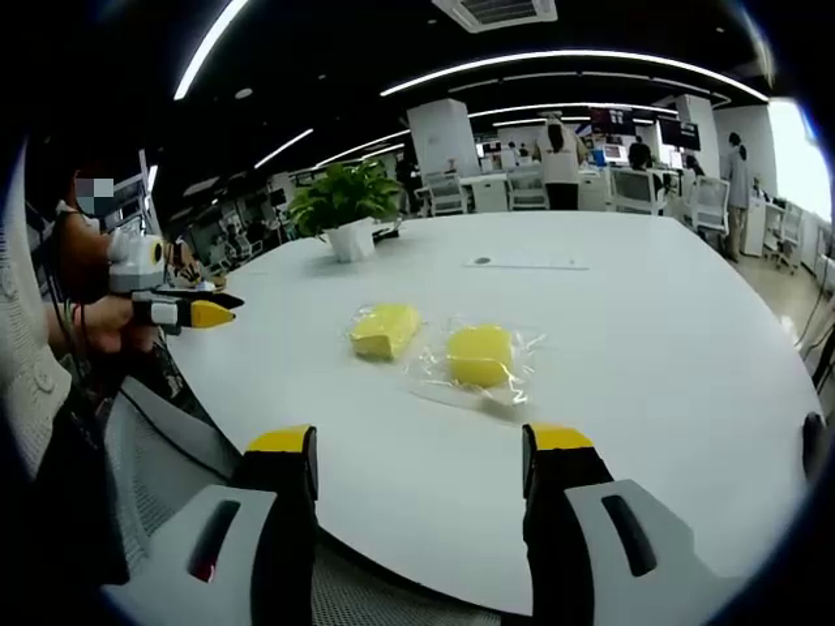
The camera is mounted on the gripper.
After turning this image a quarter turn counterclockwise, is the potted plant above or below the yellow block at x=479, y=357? below
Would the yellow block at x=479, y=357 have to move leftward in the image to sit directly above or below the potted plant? yes
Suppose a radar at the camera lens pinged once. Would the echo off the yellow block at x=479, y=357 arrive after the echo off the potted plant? no
